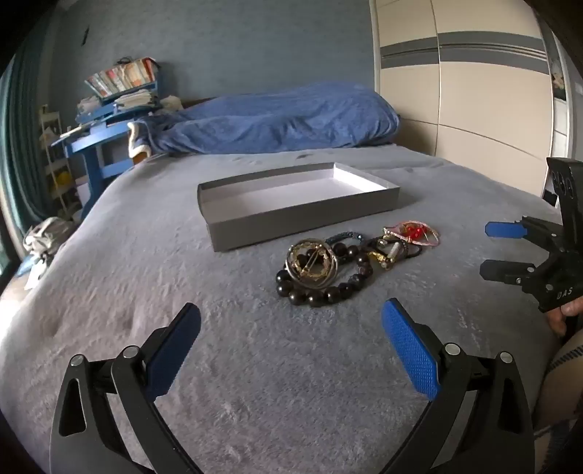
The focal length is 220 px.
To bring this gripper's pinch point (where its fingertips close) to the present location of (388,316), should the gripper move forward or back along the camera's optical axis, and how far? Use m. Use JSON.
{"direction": "back", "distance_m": 0.026}

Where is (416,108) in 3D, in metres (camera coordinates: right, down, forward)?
(0.996, -1.055, 1.358)

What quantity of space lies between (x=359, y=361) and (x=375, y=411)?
38 mm

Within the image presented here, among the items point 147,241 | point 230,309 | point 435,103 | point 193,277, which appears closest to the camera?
point 230,309

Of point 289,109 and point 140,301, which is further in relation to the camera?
point 289,109

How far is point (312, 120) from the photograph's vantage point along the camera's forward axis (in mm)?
1029

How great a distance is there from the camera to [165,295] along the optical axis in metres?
0.186

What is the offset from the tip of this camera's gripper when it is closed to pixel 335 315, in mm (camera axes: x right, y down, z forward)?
(34, 23, 35)

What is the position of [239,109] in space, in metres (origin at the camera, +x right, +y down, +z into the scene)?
(-0.288, -0.721, 1.064)

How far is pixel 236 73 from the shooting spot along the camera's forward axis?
4.585 ft

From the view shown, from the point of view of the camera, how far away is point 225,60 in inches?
51.44

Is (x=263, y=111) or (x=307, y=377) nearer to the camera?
(x=307, y=377)

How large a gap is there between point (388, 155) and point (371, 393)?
0.886 m

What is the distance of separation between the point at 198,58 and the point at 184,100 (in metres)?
0.384

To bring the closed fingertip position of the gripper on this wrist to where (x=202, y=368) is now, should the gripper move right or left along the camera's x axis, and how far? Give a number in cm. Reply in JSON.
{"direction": "left", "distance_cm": 5.9}

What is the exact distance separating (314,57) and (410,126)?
3.322 feet

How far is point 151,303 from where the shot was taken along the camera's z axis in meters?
0.175

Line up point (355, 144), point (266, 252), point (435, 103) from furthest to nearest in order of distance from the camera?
point (435, 103) > point (355, 144) > point (266, 252)

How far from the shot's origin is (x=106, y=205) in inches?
15.55

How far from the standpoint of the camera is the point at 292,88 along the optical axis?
1.202m

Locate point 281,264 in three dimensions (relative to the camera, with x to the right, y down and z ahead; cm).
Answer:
(-1.0, 2.3, 22.6)

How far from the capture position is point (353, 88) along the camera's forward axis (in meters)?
1.059

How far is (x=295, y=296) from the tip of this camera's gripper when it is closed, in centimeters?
4.5

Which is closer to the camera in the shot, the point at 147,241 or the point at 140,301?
the point at 140,301

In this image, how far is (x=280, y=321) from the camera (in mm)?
162

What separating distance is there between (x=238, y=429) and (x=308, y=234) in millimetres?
222

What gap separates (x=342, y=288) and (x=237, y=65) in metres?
1.926
